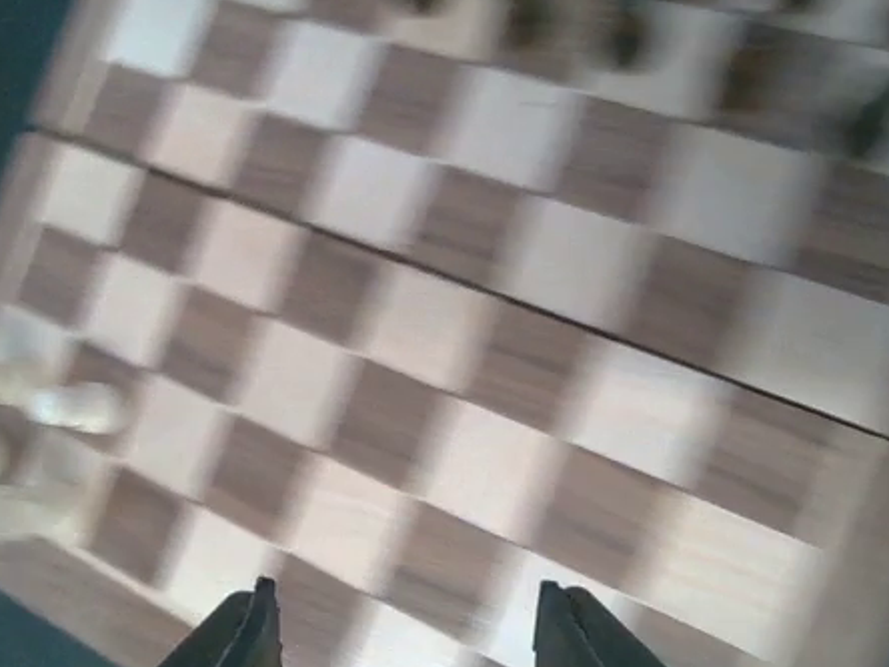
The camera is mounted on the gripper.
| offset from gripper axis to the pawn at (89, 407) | Left by 3.6 in, then down by 1.6 in |
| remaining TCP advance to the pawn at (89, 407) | 5.0 in |
